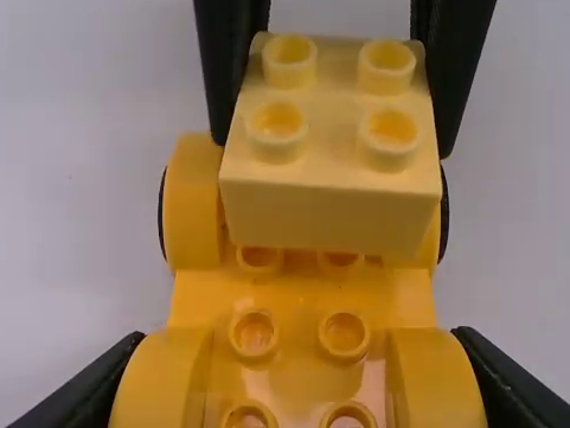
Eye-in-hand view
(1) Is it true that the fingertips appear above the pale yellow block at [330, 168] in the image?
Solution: no
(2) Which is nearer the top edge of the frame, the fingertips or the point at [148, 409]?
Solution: the fingertips
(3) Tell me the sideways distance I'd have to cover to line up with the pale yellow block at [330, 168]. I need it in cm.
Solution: right by 0.4 centimetres
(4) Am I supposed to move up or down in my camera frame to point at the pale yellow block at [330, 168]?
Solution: up
